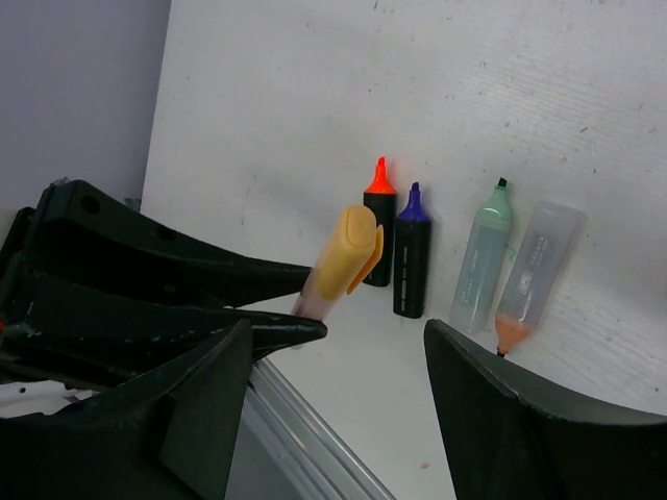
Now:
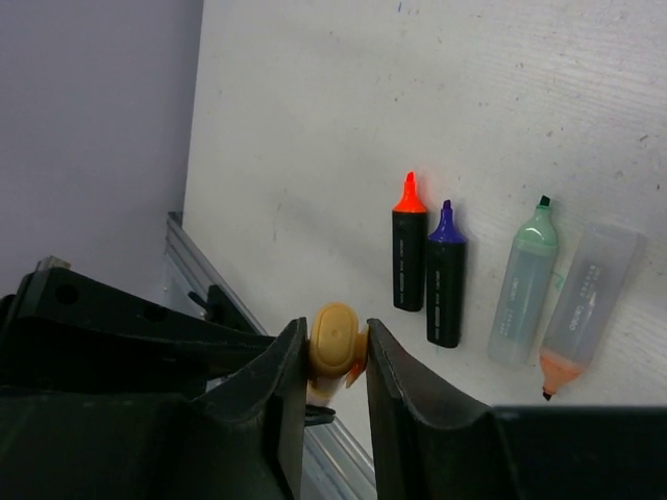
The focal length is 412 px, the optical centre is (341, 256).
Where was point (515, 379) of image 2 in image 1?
hidden
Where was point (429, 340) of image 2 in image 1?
[395, 312]
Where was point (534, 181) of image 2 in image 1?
[492, 166]
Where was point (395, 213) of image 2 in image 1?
[366, 194]
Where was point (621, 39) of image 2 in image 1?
[567, 46]
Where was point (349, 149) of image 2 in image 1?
[322, 135]
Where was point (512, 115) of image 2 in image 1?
[475, 107]
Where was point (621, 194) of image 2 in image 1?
[565, 177]
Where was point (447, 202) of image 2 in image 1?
[416, 184]
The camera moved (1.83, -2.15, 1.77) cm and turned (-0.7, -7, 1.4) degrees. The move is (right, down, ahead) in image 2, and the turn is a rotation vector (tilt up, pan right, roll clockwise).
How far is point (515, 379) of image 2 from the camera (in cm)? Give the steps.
Match in image 1: hidden, so can't triangulate
Depth ≈ 25.3 cm
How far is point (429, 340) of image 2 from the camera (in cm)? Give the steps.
Match in image 1: (395, 312)
Lens distortion: small
With the camera's turn undone = (395, 312) rotated by (0.7, 7, -1.4) degrees = (449, 306)
Parallax in y = 306 - 340 = -34 px
Pixels from centre = 306 - 256 = 50 px
Depth = (focal length * move down - pixels from centre * move ahead) / parallax = (412 * (-2.15) - 50 * 1.77) / (-34) = (-885.8 - 88.5) / (-34) = -974.3 / (-34) = 28.7 cm
